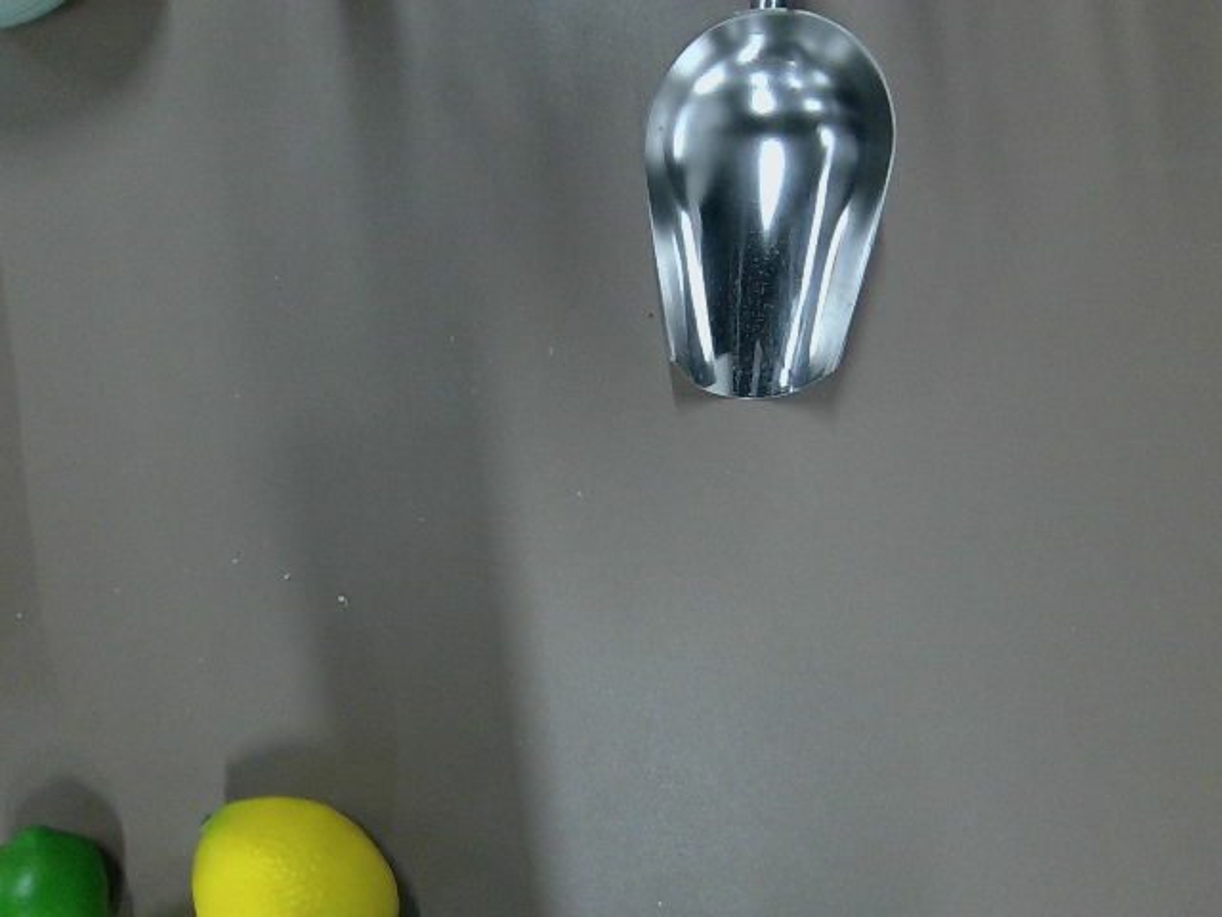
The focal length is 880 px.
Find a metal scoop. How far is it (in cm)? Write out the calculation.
Location: (770, 142)
Opposite edges: (650, 198), (883, 198)
Apparent span = 883 - 650 = 233 px
True span ≈ 9.3 cm
Depth = focal length * true span / apparent span = 880 * 9.3 / 233 = 35.1 cm
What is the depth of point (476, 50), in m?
0.382
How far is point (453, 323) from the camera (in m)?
0.384
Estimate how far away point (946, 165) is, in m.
0.373
